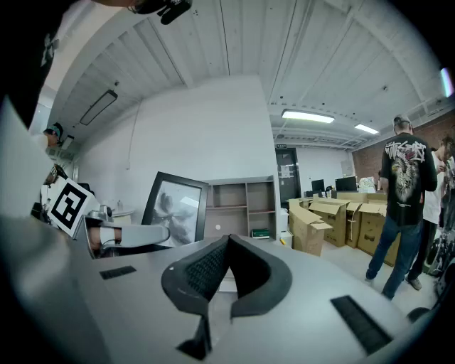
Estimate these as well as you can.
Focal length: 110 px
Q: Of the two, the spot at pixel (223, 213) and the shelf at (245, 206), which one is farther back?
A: From the camera's viewpoint, the farther of the spot at pixel (223, 213) and the shelf at (245, 206) is the spot at pixel (223, 213).
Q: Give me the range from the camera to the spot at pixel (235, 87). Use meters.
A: The estimated depth of the spot at pixel (235, 87) from the camera is 1.171 meters.
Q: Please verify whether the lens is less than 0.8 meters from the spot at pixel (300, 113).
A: no
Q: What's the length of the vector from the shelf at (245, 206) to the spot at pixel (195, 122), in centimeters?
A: The segment joining the shelf at (245, 206) and the spot at pixel (195, 122) has a length of 110.1 centimeters.
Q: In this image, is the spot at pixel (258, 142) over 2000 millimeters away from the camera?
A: no
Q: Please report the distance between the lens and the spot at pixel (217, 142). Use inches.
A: The camera sees the spot at pixel (217, 142) at a depth of 44.0 inches.
